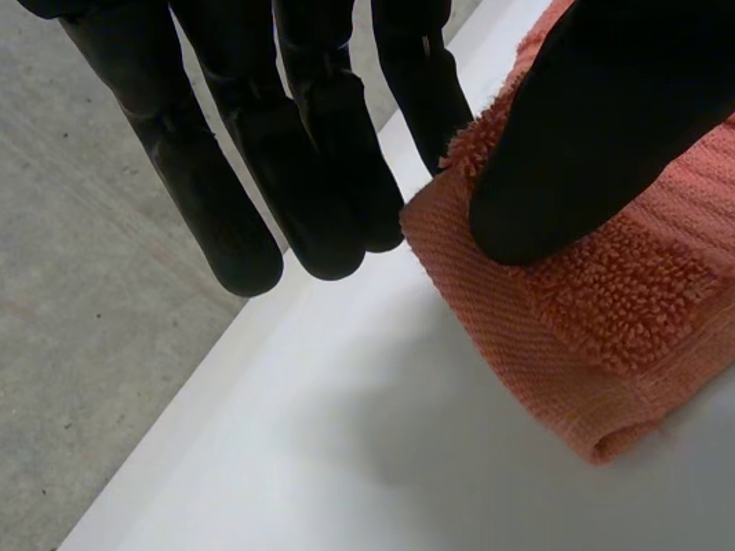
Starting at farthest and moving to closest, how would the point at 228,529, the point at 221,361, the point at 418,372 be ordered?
the point at 221,361, the point at 228,529, the point at 418,372

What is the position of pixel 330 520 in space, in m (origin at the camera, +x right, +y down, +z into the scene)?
(-0.009, 0.063, 0.138)

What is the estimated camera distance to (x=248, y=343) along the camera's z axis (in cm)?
36.3

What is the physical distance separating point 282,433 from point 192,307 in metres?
0.300

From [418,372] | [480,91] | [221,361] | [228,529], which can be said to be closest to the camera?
[418,372]

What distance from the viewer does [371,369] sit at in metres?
0.181

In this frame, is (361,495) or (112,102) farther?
(112,102)

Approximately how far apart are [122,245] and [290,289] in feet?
0.578

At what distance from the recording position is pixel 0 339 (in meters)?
0.404

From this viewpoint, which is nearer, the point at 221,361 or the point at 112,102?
the point at 221,361

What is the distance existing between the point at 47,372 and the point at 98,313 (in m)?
0.056

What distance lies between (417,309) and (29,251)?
366 millimetres

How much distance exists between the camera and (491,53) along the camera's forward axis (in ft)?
1.345

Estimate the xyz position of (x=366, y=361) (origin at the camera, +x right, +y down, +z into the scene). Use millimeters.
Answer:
(0, 30, 190)

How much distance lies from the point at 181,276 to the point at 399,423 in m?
0.377

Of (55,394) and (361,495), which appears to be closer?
(361,495)

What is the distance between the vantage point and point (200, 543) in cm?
19.2

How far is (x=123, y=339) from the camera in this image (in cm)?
44.5

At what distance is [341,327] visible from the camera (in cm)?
23.5

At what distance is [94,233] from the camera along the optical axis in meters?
0.450

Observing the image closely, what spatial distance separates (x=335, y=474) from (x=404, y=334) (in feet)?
0.170

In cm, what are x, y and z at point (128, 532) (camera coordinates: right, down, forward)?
(-12.0, 13.0, 27.4)

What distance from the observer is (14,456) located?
39.5 centimetres
